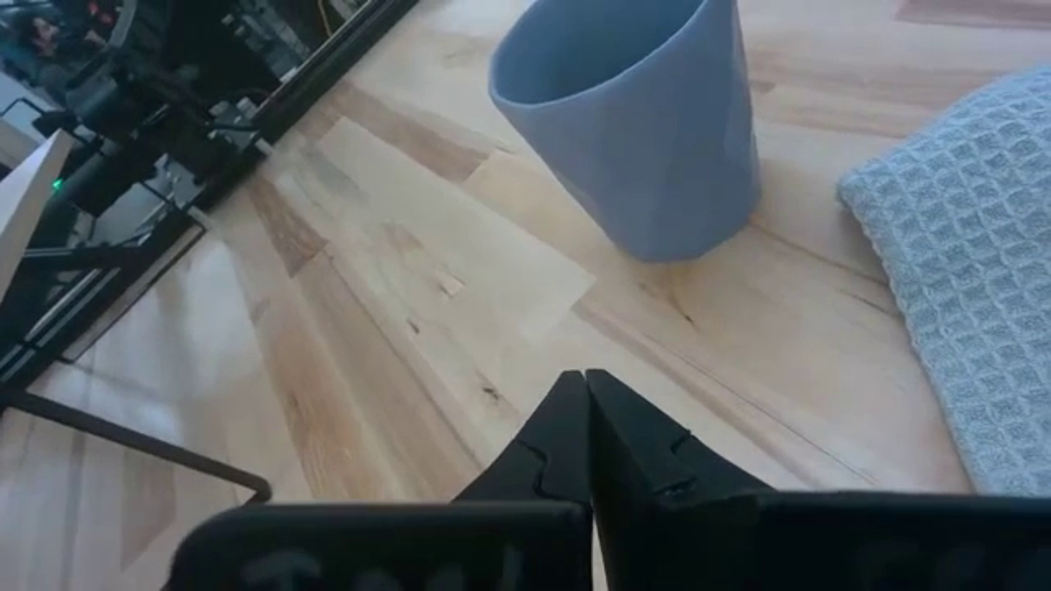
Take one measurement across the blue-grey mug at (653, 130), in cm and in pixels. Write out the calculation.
Real size ≈ 8.6 cm
Edge pixels: (518, 130), (751, 130)
Size in pixels = 751 - 518 = 233 px
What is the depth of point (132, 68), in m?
0.516
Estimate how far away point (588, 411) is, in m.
0.085
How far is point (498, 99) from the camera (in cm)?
18.7
